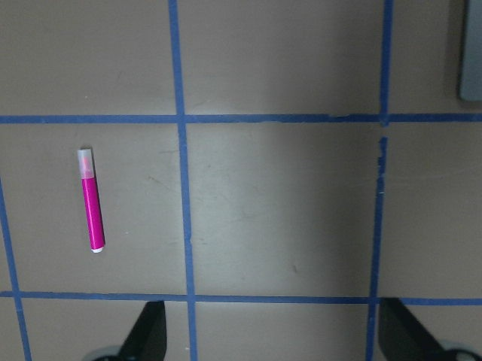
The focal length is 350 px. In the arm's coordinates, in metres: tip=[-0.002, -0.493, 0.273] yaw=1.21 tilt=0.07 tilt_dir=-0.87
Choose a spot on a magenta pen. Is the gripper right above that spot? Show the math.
Magenta pen: pixel (86, 163)
Going straight down, the gripper lands at: (262, 187)
Gap right in the picture ~ -0.218 m
Gap up in the picture ~ 0.036 m
Picture right, in the arm's axes = (cos(yaw), sin(yaw)) = (cos(1.21), sin(1.21)) = (0.353, 0.936)
Picture up, in the arm's axes = (-sin(yaw), cos(yaw)) = (-0.936, 0.353)
Move = gap right * picture right + gap up * picture up = -0.218 * (0.353, 0.936) + 0.036 * (-0.936, 0.353) = (-0.111, -0.191) m
Target = tip + move = (-0.002, -0.493) + (-0.111, -0.191) = (-0.113, -0.684) m
Length of the move = sqrt((-0.111)**2 + (-0.191)**2) = 0.221 m
Lined up (within 0.02 m)? 0.221 >= 0.02, so no
